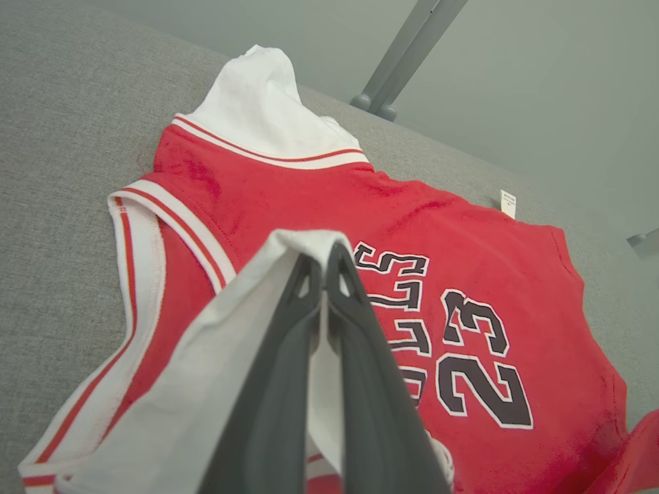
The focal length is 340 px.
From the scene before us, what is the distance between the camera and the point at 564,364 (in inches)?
11.64

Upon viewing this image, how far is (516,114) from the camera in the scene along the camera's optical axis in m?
0.729

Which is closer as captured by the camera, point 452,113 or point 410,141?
point 410,141

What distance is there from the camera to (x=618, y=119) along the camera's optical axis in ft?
2.475

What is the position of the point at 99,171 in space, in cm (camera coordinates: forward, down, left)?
(19.4, -4.6, 14.1)

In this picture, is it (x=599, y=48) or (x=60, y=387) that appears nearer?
(x=60, y=387)

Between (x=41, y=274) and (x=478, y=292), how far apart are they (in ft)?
0.973

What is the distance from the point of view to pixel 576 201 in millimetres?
562

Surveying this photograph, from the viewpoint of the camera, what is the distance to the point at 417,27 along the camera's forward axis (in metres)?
0.568

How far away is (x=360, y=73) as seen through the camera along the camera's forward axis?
0.628 metres

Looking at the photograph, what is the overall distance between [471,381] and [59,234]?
27.2 centimetres

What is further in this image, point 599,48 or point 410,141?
point 599,48

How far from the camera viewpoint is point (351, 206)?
0.267 meters

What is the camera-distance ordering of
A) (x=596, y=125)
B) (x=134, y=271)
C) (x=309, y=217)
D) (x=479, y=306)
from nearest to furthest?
(x=134, y=271)
(x=309, y=217)
(x=479, y=306)
(x=596, y=125)

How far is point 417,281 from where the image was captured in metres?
0.258

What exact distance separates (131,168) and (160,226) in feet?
0.158

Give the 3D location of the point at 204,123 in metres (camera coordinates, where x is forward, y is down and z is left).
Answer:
(0.239, -0.092, 0.092)

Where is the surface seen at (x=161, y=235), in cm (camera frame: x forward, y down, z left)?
(19.0, -0.7, 9.8)

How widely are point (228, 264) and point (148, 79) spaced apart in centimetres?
17.7

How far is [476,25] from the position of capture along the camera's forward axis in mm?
571

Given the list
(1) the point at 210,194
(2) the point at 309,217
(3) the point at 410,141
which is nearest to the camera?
(1) the point at 210,194

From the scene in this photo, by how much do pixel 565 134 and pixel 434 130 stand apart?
314mm

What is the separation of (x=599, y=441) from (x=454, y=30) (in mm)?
617
